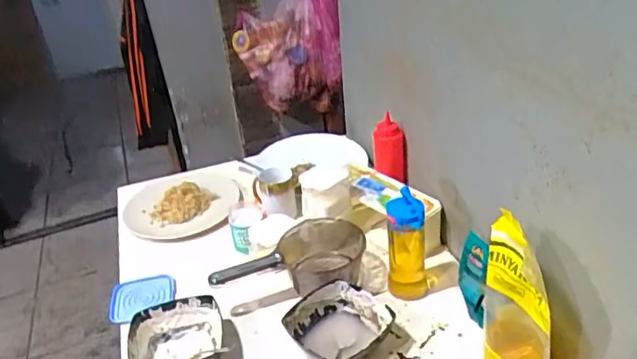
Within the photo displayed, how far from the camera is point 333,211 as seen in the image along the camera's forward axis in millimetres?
1009

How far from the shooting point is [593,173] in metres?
0.616

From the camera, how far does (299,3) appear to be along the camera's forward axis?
214.4cm

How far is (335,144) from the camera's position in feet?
4.540

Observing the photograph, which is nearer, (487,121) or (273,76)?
(487,121)

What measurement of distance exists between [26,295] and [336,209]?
1.742 metres

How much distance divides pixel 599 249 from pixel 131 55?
203.3 centimetres

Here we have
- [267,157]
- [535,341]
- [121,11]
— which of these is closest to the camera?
[535,341]

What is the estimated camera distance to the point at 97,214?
8.373 ft

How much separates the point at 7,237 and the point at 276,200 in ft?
6.266

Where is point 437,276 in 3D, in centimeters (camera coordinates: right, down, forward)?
(21.1, 17.1, 95.7)

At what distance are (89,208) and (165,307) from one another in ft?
6.283

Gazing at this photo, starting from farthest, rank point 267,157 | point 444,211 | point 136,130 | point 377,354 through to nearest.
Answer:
point 136,130 > point 267,157 > point 444,211 > point 377,354

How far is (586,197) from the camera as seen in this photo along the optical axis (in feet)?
2.091

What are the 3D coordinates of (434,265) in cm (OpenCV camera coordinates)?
(21.6, 16.1, 101.0)

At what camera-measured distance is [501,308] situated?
2.464ft

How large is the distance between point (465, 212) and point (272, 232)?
0.350 m

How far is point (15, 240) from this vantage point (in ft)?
8.192

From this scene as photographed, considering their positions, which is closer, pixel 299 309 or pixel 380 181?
pixel 299 309

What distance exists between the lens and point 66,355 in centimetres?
183.2

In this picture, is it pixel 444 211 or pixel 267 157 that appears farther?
pixel 267 157

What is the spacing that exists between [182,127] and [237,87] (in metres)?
0.302

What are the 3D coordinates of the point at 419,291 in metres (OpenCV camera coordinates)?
(0.174, 0.192, 0.932)
